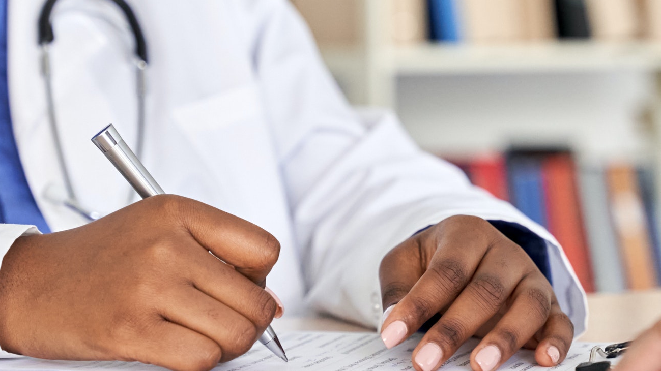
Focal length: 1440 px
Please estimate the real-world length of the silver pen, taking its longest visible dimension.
Around 14.0 centimeters, longest side.
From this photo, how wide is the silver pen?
The silver pen: about 1.0 centimeters.
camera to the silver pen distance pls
I'd say 69.2 centimeters.
